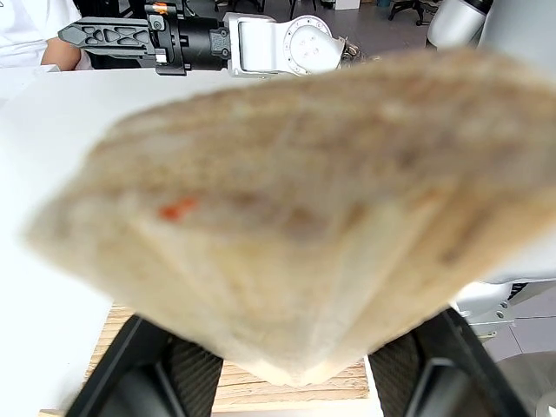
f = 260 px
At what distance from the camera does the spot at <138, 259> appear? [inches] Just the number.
2.8

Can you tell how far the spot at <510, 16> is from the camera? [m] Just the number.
0.187

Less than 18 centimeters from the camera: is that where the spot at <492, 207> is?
yep

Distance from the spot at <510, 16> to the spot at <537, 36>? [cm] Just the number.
2.7

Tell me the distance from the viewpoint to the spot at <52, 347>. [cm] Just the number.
25.5

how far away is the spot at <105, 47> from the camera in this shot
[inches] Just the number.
11.2

